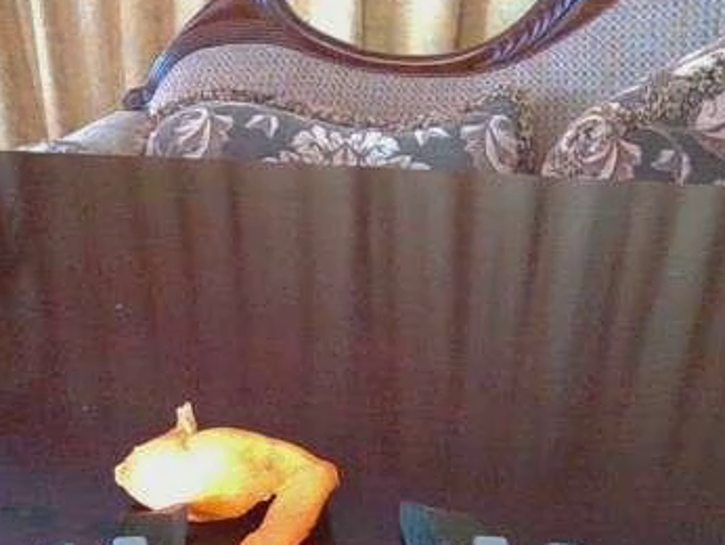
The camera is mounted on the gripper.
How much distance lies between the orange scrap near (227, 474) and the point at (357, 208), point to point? Around 26.7 centimetres.
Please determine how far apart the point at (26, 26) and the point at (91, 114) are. Around 30.0 centimetres.
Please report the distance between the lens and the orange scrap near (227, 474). Around 21.7 centimetres.
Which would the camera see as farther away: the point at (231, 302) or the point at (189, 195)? The point at (189, 195).
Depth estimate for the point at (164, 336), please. Around 32.5 centimetres.
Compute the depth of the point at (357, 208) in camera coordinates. Around 46.5 centimetres.
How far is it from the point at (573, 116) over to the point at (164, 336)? Around 132.6 centimetres.
